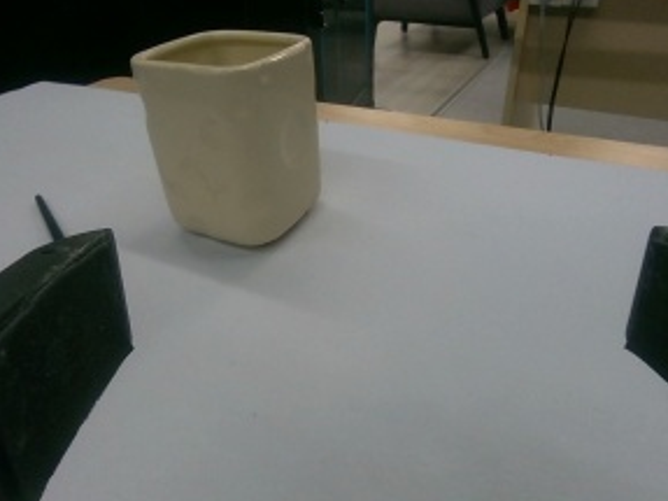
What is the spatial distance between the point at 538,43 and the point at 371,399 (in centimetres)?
148.5

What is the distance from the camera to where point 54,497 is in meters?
0.186

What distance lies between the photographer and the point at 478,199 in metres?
0.349

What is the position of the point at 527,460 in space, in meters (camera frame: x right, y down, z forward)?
(0.072, 0.078, 0.186)

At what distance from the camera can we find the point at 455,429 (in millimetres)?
198

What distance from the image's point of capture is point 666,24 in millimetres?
1270

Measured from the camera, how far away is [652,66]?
1327mm

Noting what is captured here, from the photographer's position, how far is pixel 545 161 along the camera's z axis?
1.281 ft

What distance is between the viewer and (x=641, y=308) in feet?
0.281

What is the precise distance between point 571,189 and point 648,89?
1.285 meters

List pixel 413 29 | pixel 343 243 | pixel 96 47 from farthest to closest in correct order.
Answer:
pixel 413 29, pixel 96 47, pixel 343 243

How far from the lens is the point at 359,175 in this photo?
1.275ft

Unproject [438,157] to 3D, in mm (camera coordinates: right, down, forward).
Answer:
(85, -75, 408)

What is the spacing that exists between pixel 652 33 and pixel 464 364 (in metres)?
1.448

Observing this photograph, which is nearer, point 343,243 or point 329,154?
point 343,243

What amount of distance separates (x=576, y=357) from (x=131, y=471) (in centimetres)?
19.3

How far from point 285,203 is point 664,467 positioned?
0.221 meters

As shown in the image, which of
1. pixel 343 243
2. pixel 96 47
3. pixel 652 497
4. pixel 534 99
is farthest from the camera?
pixel 534 99

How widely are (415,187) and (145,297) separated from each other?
0.651ft

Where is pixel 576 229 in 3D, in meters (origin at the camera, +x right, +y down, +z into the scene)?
(0.150, -0.013, 0.310)

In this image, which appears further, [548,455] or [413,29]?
[413,29]

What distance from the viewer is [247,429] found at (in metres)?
0.205
